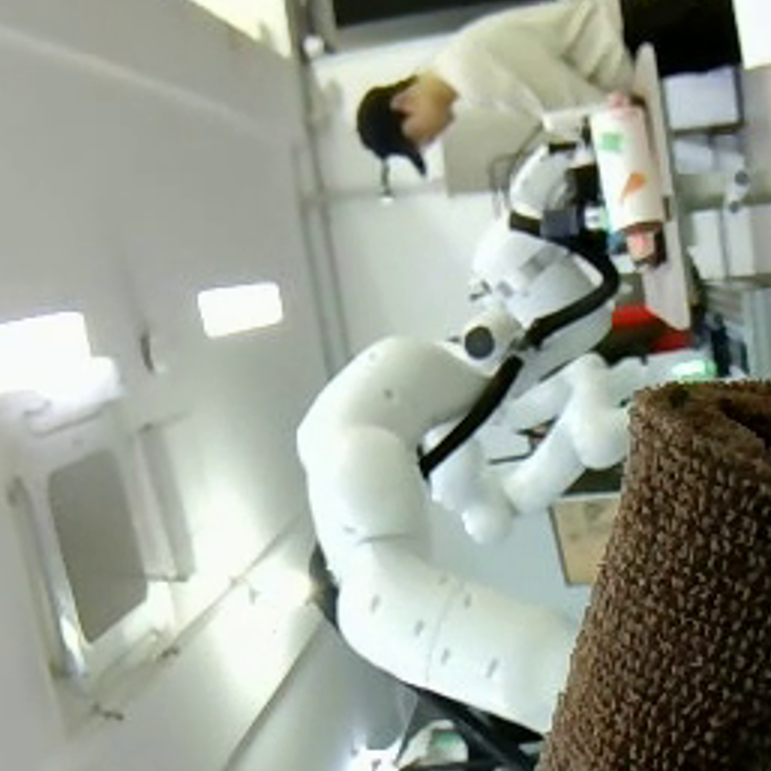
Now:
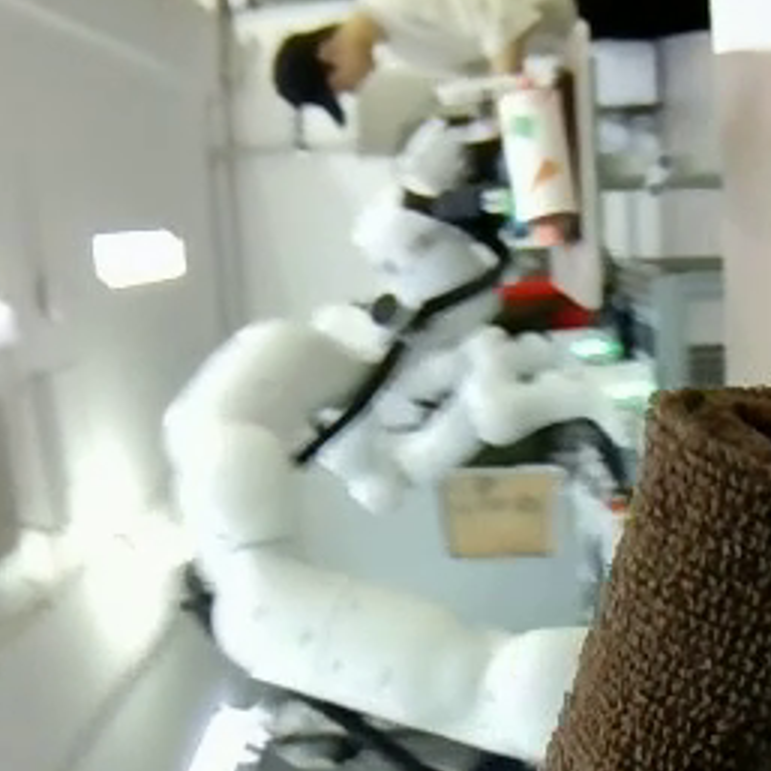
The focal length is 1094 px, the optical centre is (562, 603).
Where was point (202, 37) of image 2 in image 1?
[283, 86]
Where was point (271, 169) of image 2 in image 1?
[364, 212]
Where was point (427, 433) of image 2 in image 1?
[531, 462]
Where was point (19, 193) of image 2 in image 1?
[115, 253]
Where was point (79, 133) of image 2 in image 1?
[169, 191]
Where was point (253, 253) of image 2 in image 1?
[353, 296]
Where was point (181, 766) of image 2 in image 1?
out of view
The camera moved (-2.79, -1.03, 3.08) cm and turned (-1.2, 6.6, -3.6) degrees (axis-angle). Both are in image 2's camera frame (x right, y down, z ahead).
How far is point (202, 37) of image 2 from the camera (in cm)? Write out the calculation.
Match in image 1: (283, 86)
Lens distortion: too large to triangulate
Depth by eye ≈ 498.0 cm
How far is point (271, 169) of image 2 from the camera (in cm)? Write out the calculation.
Match in image 1: (364, 212)
Lens distortion: too large to triangulate
Depth by eye ≈ 515.9 cm
